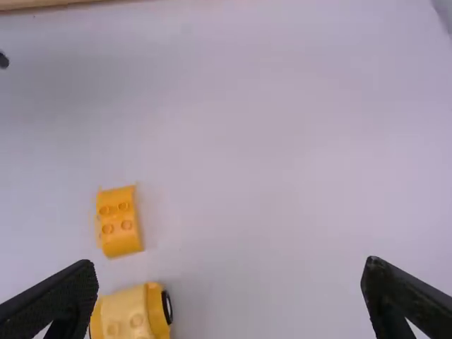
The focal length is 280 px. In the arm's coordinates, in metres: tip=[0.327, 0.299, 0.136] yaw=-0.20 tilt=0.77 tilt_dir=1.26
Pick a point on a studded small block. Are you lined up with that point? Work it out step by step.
Studded small block: pixel (121, 219)
Spot straight below the gripper: (210, 265)
Error right in the image ≈ -0.078 m
Error up in the image ≈ 0.038 m
Image right, in the arm's axes = (cos(yaw), sin(yaw)) = (cos(-0.20), sin(-0.20)) = (0.980, -0.199)
Image up, in the arm's axes = (-sin(yaw), cos(yaw)) = (0.199, 0.980)
Move = error right × image right + error up × image up = -0.078 × (0.980, -0.199) + 0.038 × (0.199, 0.980) = (-0.069, 0.053) m
Goal = tip + move = (0.327, 0.299) + (-0.069, 0.053) = (0.258, 0.352) m
Length of the move = √((-0.069)² + 0.053²) = 0.087 m
Lined up (within 0.02 m)? 0.087 ≥ 0.02, so no
